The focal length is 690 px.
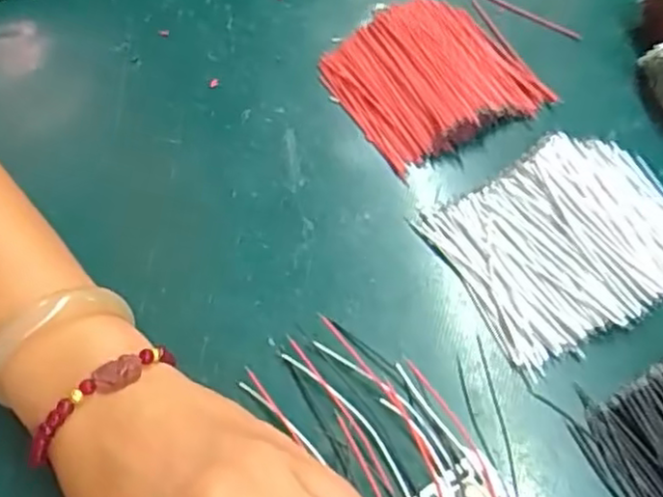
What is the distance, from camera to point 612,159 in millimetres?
351

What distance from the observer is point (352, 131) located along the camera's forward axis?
1.197 ft

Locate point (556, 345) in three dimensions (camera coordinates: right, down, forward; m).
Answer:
(0.098, 0.042, 0.312)

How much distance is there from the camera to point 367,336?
1.025 feet

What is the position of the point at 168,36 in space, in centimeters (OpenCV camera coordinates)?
(-9.4, -12.3, 39.2)

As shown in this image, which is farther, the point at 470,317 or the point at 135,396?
the point at 470,317

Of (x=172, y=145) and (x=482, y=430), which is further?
(x=172, y=145)

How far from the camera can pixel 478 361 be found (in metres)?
0.31

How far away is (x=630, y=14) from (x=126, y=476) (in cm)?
36.0

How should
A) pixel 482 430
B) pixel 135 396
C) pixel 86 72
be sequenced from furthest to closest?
1. pixel 86 72
2. pixel 482 430
3. pixel 135 396

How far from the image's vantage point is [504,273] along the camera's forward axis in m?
0.33

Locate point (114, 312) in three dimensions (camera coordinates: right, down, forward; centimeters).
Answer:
(-8.5, 2.5, 26.3)

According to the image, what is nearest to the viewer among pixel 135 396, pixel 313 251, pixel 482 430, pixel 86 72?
pixel 135 396

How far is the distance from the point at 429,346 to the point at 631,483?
0.310 ft

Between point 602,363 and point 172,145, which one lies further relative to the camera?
point 172,145

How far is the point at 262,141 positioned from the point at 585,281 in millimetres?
170

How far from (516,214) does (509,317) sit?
0.162 feet

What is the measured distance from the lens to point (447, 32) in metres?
0.38

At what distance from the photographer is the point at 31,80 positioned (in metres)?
0.38

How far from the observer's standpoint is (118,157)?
349mm

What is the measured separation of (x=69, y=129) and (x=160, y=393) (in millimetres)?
179

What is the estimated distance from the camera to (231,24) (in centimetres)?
40.0

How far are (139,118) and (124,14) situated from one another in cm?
7.8
